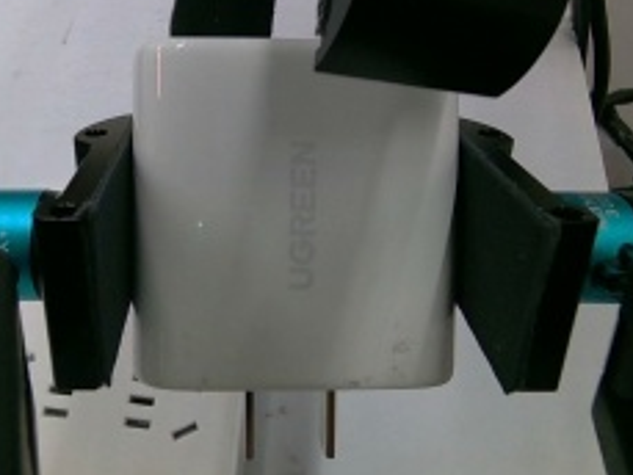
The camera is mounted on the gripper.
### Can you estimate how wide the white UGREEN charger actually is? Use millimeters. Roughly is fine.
around 45 mm

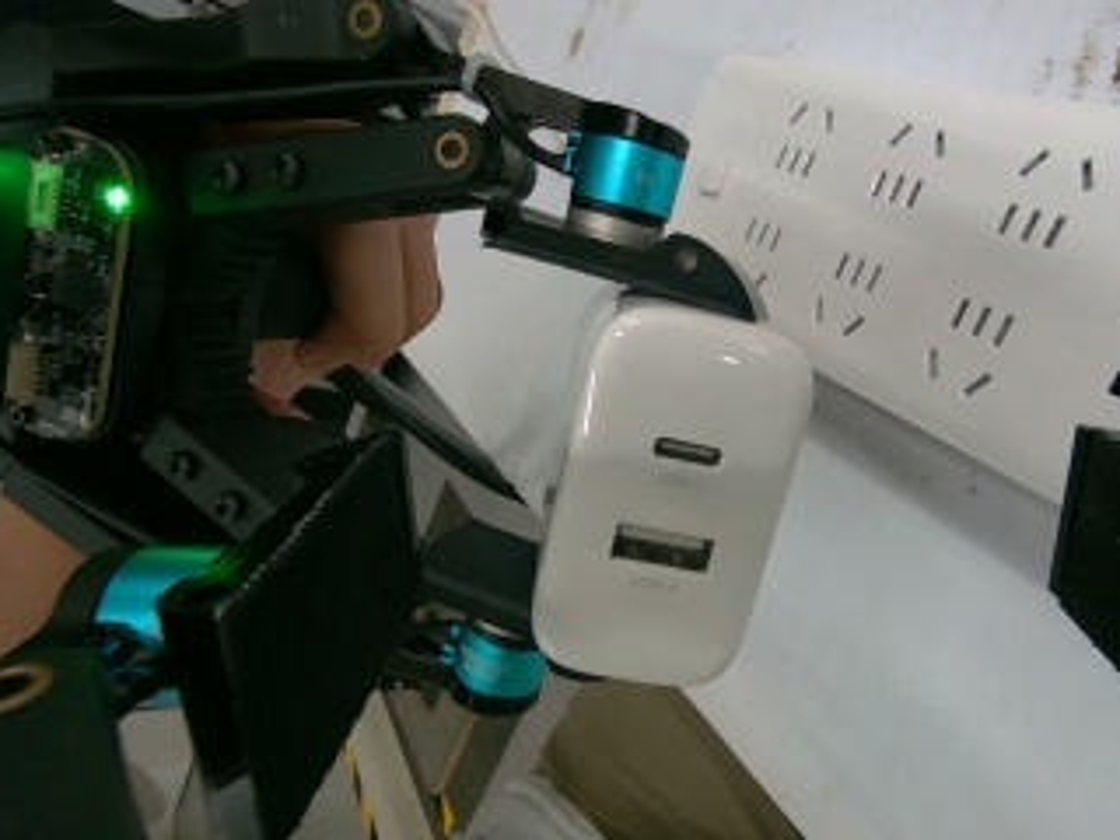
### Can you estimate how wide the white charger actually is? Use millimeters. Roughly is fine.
around 23 mm

